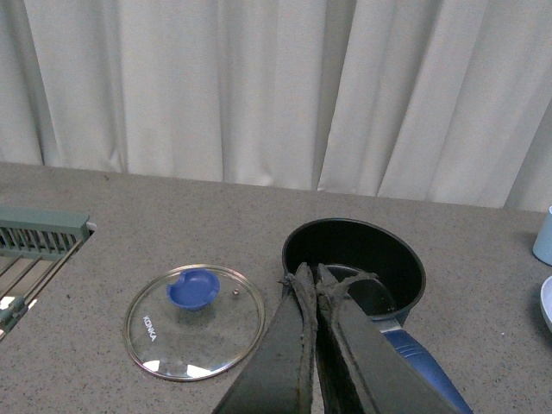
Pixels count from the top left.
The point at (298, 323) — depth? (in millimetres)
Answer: Roughly 74 mm.
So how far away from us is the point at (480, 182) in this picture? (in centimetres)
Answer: Roughly 67.5 cm.
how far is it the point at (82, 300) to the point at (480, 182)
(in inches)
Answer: Roughly 28.2 in.
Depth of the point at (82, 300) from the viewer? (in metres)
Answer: Roughly 0.444 m.
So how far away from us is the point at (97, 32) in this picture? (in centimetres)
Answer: Roughly 59.1 cm.
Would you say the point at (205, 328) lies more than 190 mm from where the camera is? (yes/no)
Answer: Yes.
